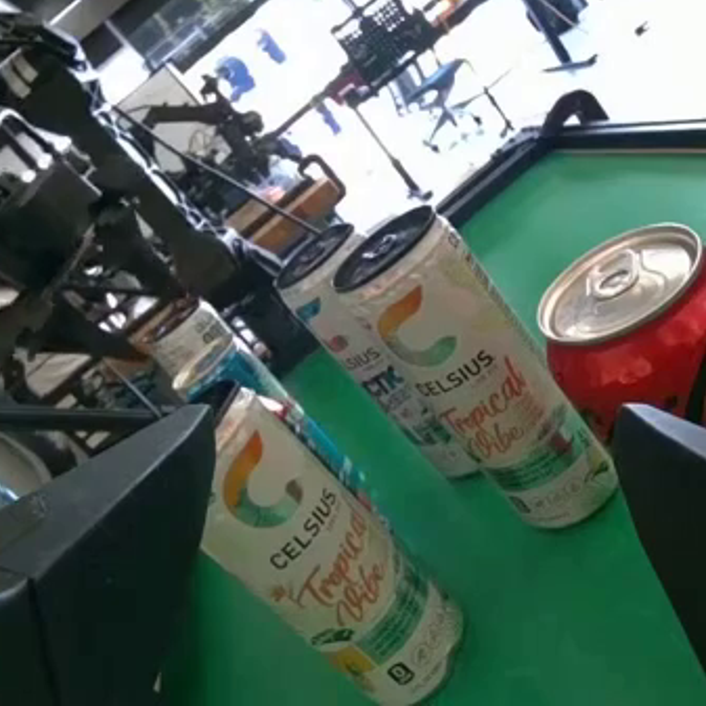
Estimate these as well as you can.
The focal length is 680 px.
<question>With x growing to the right, is centre_x minus the red can at <652, 317>'s x greater than zero?</question>
<answer>no</answer>
<question>Counting pixel columns from the left edge, does the silver can at <415, 288> sit in a lower-numbered column than the red can at <652, 317>?</question>
<answer>yes</answer>
